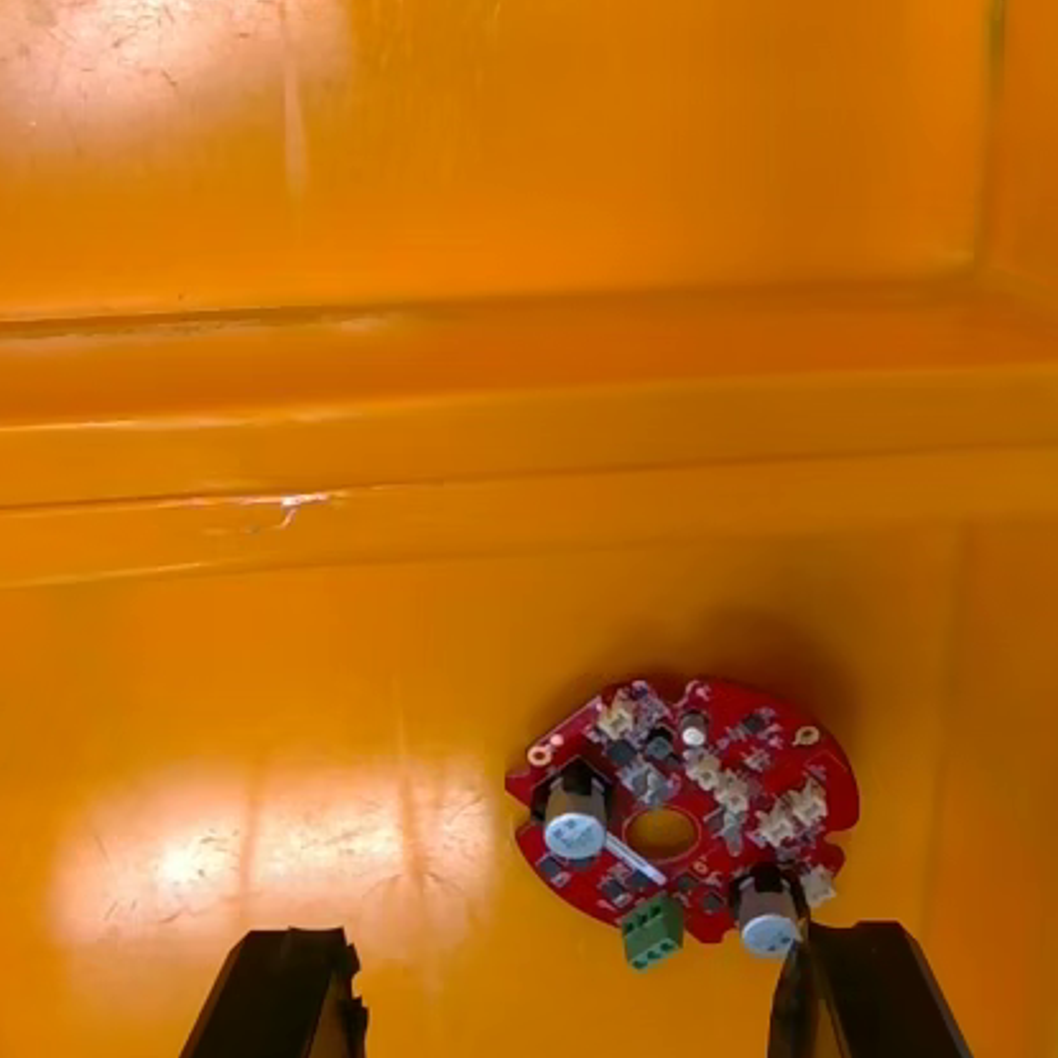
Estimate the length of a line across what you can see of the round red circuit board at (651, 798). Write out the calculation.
True span ≈ 8.8 cm
Edge pixels: (510, 772), (831, 833)
Span in pixels = √((831 − 510)² + (833 − 772)²) = 327 px
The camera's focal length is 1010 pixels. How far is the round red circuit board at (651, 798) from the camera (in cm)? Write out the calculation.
Distance = focal length × true span / span in pixels = 1010 × 8.8 / 327 = 27.2 cm
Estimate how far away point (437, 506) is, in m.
0.17
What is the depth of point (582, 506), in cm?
17.6
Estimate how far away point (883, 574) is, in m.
0.26
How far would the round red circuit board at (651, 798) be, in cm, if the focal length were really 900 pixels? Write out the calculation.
Distance = focal length × true span / span in pixels = 900 × 8.8 / 327 = 24.2 cm
